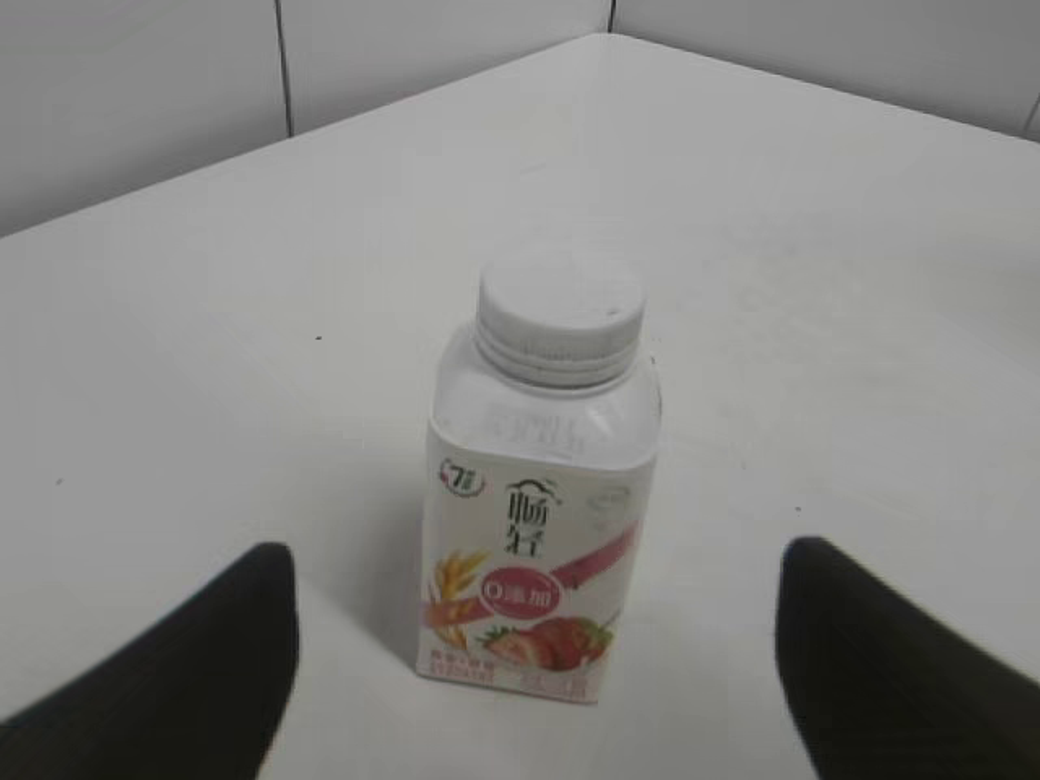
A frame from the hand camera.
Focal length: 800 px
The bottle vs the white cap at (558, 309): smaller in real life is the white cap.
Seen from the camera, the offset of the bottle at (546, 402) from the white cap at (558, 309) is 0.1 in to the left, 0.8 in down and 0.2 in forward.
